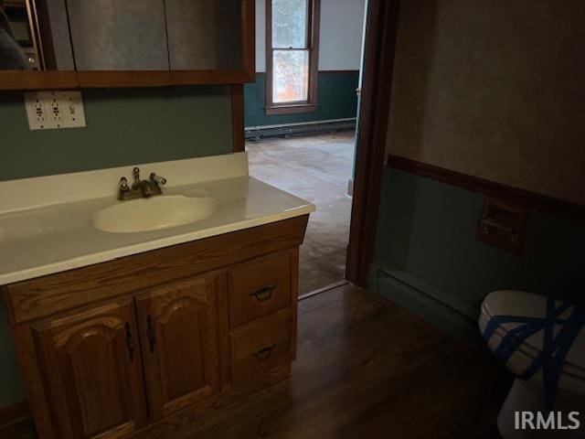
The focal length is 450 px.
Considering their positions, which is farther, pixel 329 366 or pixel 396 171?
pixel 396 171

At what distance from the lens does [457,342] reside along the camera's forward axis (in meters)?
2.13

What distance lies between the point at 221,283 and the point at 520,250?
1231 millimetres

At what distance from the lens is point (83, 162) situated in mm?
1569

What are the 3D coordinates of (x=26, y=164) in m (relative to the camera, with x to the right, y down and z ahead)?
(-0.87, -0.18, 1.47)

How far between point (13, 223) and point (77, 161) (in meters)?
0.30

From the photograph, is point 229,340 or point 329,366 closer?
point 229,340

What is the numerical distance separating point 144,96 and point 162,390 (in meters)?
1.02

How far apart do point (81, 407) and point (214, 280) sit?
1.76 ft

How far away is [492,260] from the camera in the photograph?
1982mm

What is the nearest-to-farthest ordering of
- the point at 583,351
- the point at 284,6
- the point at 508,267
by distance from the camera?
the point at 583,351 → the point at 508,267 → the point at 284,6

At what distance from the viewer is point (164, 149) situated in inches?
67.9

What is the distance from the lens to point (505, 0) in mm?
1735

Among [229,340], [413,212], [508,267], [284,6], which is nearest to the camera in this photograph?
[229,340]

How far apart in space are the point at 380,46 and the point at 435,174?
26.2 inches

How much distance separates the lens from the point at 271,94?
6.74 m

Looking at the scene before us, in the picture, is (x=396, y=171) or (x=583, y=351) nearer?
(x=583, y=351)

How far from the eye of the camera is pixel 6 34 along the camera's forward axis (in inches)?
50.0

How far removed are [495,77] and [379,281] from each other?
3.92 feet

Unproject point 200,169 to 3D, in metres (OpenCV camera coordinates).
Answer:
(-0.37, -0.20, 1.81)

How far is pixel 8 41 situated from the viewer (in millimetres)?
1264

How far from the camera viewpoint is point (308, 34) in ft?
22.2

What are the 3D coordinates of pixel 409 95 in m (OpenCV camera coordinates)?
(0.56, -0.60, 2.18)
